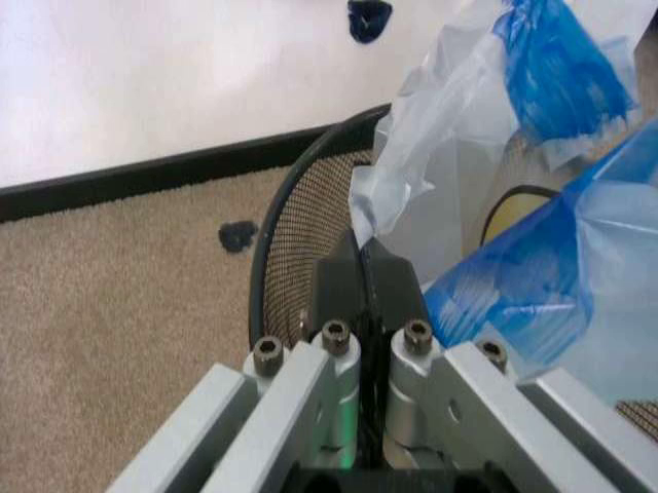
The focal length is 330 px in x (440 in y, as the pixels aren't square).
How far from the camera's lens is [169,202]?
558mm

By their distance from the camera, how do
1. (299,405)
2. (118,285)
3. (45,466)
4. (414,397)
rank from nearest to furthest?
1. (299,405)
2. (414,397)
3. (45,466)
4. (118,285)

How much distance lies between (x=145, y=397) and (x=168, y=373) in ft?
0.106

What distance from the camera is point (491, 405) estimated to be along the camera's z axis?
0.214 feet

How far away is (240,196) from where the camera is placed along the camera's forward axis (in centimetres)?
56.4

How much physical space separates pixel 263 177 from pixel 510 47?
45.5 cm

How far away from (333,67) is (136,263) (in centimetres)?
37.5

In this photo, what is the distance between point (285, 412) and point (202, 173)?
549mm

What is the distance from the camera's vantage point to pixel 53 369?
0.432 metres

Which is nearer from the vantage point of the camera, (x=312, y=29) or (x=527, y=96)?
(x=527, y=96)

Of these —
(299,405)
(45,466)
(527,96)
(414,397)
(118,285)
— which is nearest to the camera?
(299,405)

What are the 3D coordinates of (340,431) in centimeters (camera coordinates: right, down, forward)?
(0.4, 3.8, 9.3)

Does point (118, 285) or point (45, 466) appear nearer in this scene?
point (45, 466)

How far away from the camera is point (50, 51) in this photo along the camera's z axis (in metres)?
0.413

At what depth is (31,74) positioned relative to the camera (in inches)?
16.73

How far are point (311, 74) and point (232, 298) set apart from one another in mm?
276

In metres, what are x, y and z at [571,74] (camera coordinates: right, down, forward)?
(0.131, -0.070, 0.179)

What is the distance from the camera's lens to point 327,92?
0.532 meters

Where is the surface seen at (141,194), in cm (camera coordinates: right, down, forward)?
(-31.5, -6.8, 56.4)

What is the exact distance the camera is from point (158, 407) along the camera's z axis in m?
0.409

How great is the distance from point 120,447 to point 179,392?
7.5 centimetres

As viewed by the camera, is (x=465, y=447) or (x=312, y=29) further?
(x=312, y=29)

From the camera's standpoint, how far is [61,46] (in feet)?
1.352
